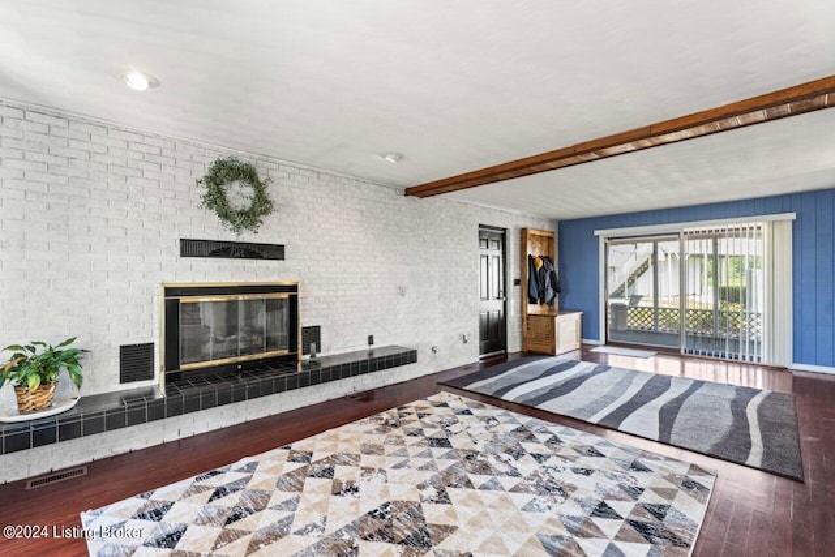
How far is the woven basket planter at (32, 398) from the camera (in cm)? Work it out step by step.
Edge pixels: (14, 387), (56, 387)
Physical span ~ 27.0 cm
Apparent span = 56 - 14 = 42 px
Focal length ~ 390 px
Distance = focal length * physical span / apparent span = 390 * 27.0 / 42 = 250.7 cm
